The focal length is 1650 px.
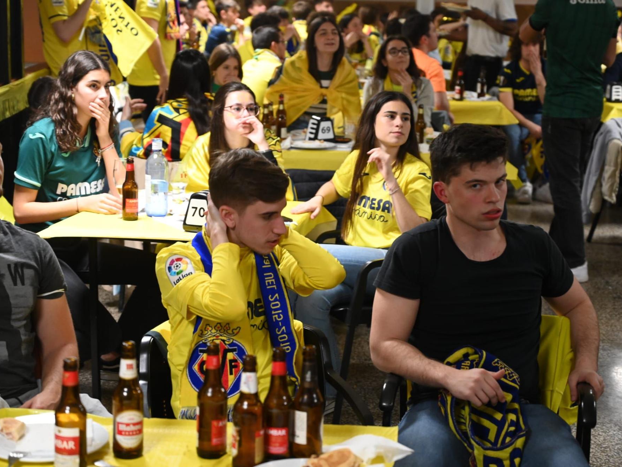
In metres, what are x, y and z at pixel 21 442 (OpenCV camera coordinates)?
(-0.55, 0.40, 3.14)

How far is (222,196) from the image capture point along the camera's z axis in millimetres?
4249

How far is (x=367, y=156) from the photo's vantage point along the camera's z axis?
704 cm

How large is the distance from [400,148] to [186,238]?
1.32 m

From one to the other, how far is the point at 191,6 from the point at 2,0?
9.98m

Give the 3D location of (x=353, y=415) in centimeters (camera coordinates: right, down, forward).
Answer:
(17, 74, 670)

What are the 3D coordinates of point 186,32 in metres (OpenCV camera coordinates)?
(-1.20, -1.94, 15.96)

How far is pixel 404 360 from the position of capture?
4150 mm

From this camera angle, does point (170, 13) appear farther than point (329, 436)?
Yes

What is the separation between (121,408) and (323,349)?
4.25ft

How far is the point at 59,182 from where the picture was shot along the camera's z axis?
683cm

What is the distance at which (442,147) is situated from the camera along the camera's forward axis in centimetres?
444

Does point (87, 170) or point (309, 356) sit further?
point (87, 170)

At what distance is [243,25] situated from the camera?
56.2ft

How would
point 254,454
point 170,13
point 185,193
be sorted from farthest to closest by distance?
point 170,13
point 185,193
point 254,454

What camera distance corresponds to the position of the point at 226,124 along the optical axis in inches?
290

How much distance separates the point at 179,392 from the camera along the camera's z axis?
414 cm

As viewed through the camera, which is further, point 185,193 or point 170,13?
point 170,13

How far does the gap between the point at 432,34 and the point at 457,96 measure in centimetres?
139

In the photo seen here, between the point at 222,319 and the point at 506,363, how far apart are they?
78 cm

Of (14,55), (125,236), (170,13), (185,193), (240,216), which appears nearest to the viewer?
(240,216)

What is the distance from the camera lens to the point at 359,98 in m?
10.7

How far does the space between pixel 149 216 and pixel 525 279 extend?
8.61ft
